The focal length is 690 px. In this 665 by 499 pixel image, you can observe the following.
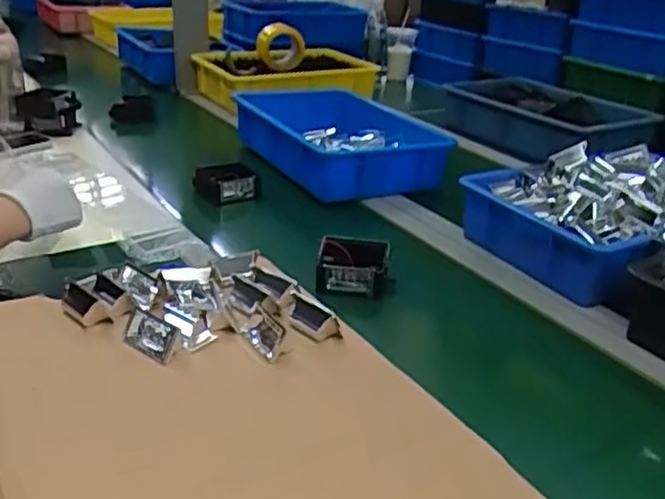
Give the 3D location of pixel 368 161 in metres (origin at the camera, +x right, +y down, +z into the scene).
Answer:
(0.061, -0.148, 1.156)

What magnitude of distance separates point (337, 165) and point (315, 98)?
1.591ft

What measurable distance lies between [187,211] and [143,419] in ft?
2.326

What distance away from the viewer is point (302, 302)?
2.440 ft

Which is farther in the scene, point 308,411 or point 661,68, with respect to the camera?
point 661,68

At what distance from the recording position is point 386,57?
2.089 meters

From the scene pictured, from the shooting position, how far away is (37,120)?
137.1 cm

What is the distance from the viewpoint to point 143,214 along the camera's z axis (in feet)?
3.499

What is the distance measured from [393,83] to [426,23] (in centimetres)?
20.3

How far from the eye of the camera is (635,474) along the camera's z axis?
2.897 ft

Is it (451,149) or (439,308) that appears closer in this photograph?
(439,308)

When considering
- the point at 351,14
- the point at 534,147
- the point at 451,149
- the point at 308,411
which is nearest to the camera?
the point at 308,411

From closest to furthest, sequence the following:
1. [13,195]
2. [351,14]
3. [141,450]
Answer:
1. [141,450]
2. [13,195]
3. [351,14]

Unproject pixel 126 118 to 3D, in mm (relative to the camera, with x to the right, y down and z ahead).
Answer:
(-461, -294, 1550)

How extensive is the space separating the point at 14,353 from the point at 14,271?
29.6 centimetres

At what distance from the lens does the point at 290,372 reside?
644mm

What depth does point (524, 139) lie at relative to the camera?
142.7cm

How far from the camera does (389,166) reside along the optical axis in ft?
3.922

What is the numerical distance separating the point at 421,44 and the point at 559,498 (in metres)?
1.489

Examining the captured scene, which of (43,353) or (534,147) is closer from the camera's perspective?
(43,353)

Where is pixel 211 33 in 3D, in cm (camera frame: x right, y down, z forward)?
(-34.8, -62.4, 199.4)

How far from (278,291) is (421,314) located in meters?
0.252

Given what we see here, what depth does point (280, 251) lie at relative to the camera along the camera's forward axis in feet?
4.101
